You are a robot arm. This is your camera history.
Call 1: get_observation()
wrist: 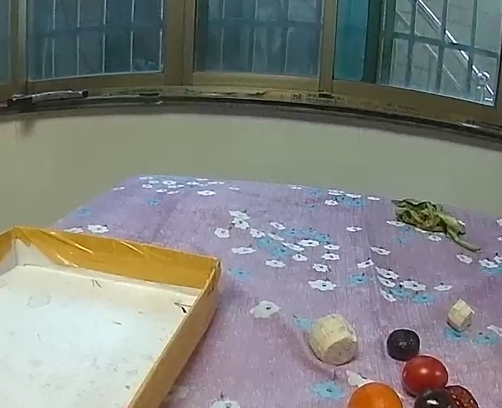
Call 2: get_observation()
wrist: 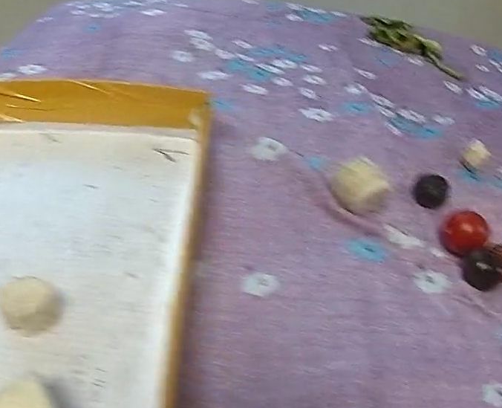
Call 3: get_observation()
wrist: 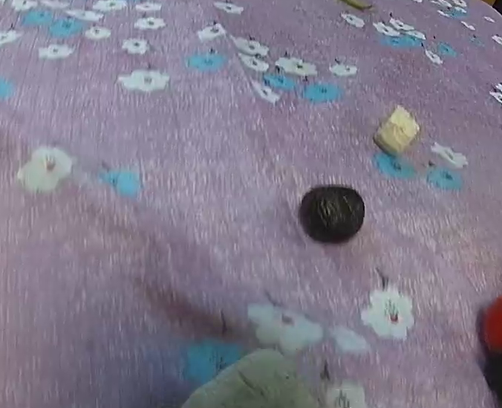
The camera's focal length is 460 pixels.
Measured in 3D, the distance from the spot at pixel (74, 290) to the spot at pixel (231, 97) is 14 centimeters.
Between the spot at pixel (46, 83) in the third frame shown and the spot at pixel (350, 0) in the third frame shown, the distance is 30 centimeters.
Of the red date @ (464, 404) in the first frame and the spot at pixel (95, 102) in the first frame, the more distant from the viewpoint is the spot at pixel (95, 102) in the first frame.
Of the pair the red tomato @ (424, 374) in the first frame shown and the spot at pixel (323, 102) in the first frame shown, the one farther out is the spot at pixel (323, 102) in the first frame shown.
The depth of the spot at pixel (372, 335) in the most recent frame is 16 centimeters.
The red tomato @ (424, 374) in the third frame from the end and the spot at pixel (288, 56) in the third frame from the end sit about 135 centimeters from each other.
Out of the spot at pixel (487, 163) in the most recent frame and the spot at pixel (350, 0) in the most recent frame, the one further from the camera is the spot at pixel (350, 0) in the most recent frame.
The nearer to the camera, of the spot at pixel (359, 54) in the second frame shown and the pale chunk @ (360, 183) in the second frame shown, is the pale chunk @ (360, 183) in the second frame shown.
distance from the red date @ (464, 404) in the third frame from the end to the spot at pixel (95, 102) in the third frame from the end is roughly 141 centimeters
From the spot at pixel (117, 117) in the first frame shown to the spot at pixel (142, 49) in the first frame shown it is 32 centimeters.
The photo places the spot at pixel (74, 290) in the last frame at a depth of 15 centimeters.
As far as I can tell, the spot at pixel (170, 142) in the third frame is 21 centimeters from the camera.
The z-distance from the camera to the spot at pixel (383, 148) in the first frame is 135 centimeters.
